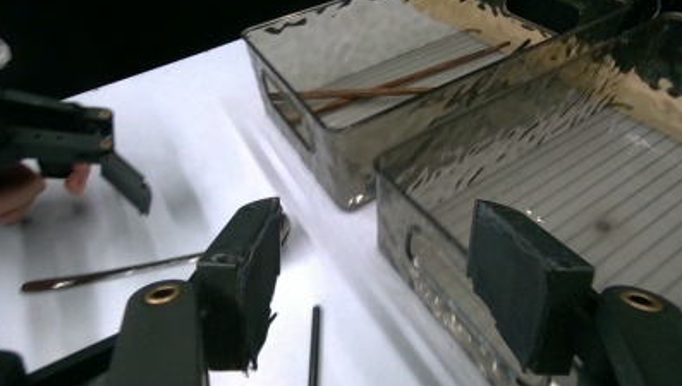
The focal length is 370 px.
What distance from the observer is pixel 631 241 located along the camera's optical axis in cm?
23.2

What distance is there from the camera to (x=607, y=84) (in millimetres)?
290

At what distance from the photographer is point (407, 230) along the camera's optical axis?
0.187 meters

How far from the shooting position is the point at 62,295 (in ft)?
0.793

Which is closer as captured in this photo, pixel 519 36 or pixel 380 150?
pixel 380 150

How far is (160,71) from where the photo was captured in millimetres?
418

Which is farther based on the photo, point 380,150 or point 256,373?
point 380,150

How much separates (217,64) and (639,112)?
0.405 meters

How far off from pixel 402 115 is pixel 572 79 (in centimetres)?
12.8

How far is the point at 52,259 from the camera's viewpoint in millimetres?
262

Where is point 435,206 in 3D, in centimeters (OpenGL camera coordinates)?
(6.6, -1.0, -26.2)

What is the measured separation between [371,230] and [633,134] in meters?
0.223

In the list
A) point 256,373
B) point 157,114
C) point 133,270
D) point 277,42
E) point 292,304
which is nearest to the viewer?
point 256,373

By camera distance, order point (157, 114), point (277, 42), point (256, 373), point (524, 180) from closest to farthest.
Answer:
point (256, 373) < point (524, 180) < point (277, 42) < point (157, 114)

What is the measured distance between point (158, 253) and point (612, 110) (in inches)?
14.81

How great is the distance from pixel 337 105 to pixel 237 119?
0.309 feet

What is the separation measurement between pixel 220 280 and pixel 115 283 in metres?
0.222

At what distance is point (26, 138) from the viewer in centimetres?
21.1

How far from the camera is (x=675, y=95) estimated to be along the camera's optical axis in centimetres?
28.0

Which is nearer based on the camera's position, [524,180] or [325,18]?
[524,180]

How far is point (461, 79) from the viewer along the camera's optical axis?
23.1 centimetres

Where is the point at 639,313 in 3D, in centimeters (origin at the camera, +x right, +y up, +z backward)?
(4.9, -2.0, -6.1)

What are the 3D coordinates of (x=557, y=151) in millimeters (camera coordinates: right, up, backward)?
(166, 32, -287)
